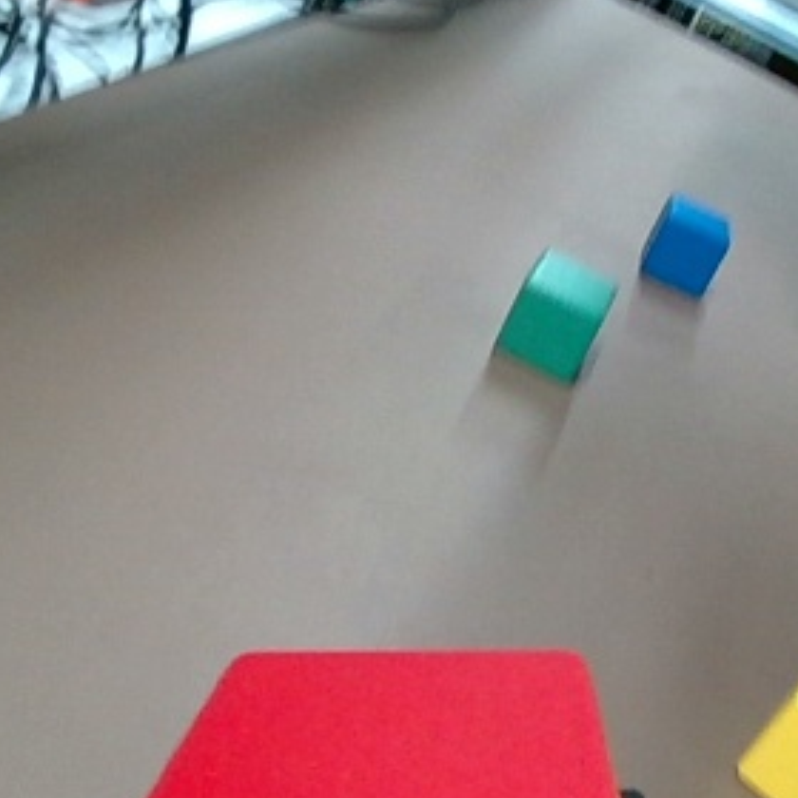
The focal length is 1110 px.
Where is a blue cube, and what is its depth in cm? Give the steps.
Location: (691, 235)
Edges: (667, 286), (705, 209)
Apparent size = √((705 − 667)² + (286 − 209)²) = 86 px
Actual size ≈ 6.1 cm
Distance from the camera = focal length × actual size / apparent size = 1110 × 6.1 / 86 = 78.7 cm
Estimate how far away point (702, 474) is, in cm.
62.6
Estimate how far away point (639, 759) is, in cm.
43.5
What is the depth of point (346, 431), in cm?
52.9
